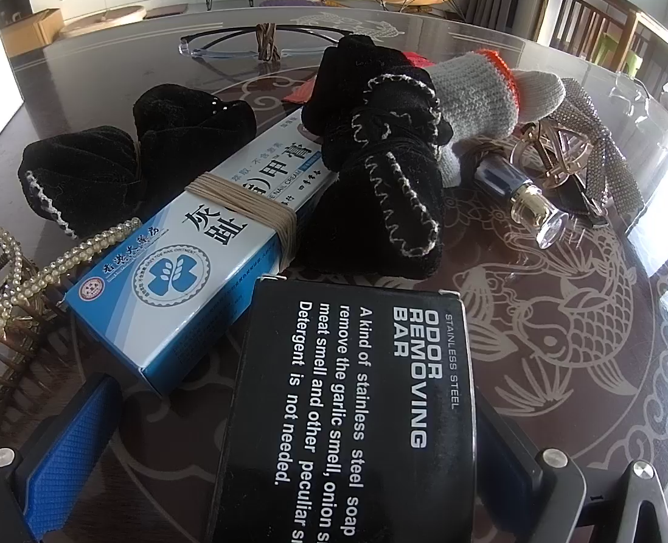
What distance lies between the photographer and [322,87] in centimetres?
13.4

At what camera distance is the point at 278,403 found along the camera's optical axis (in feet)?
0.260

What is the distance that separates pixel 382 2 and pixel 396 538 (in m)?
2.059

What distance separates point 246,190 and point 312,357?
0.070 meters

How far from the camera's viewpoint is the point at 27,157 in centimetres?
9.7

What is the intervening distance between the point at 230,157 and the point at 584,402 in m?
0.178

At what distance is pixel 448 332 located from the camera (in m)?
0.095

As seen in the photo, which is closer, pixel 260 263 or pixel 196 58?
pixel 260 263

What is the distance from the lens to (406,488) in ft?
0.231

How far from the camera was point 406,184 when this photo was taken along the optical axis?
0.106 metres

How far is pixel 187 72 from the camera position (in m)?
0.240

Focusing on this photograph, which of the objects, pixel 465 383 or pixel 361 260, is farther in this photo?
pixel 361 260

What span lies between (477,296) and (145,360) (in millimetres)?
125

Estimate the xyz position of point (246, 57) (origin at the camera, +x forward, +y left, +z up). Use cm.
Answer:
(26.0, 6.5, 17.2)

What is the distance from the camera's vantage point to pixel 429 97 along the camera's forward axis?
0.402 ft

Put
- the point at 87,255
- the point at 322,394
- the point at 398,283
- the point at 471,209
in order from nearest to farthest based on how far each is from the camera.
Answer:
1. the point at 322,394
2. the point at 87,255
3. the point at 398,283
4. the point at 471,209

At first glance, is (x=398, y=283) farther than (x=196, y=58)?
No

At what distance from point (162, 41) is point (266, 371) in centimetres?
35.2

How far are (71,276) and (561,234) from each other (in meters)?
0.229

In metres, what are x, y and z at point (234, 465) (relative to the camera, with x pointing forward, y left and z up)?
(0.069, 0.020, -0.041)

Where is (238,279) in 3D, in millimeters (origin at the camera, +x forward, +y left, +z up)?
(110, 29, -3)

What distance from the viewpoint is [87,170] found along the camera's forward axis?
0.349 ft

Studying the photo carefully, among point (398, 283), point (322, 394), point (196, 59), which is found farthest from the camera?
point (196, 59)
